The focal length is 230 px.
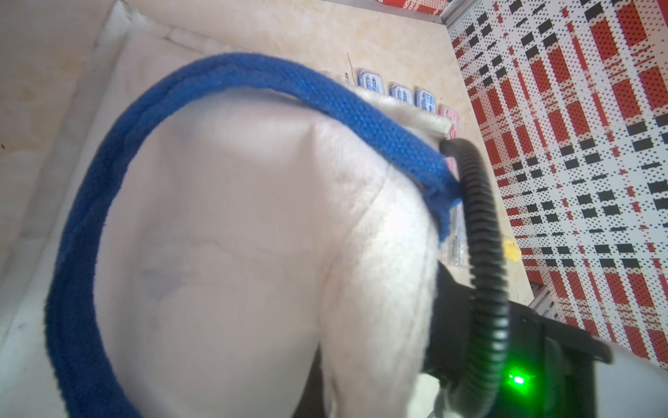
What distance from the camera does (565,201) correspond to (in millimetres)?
568

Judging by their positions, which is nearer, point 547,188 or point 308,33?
point 308,33

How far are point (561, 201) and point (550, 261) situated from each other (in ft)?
0.51

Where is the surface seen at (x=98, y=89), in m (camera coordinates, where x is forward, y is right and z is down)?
(0.262, -0.266, -0.122)

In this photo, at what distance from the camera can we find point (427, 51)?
57.8 cm

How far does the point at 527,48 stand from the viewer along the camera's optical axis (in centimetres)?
55.7

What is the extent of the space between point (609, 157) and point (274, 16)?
2.356ft

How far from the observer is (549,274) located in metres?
0.63

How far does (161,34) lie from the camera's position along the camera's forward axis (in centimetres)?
30.3

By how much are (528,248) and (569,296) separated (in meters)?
0.14

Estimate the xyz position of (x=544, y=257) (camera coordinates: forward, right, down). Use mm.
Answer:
(632, 567, 130)

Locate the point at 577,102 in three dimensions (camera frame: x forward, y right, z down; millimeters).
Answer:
(513, 532, -213)

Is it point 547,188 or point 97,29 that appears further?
point 547,188

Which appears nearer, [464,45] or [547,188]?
[547,188]

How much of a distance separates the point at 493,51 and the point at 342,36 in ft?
1.45

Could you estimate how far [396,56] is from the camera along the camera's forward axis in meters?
0.52

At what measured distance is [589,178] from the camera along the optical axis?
525mm

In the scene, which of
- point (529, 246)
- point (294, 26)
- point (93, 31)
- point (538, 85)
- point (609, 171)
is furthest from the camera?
point (529, 246)

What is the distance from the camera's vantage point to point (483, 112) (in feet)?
2.19

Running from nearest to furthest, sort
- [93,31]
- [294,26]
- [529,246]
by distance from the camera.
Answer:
1. [93,31]
2. [294,26]
3. [529,246]

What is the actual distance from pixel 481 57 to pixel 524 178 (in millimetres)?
330

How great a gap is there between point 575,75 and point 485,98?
182 mm

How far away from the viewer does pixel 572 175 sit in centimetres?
54.7
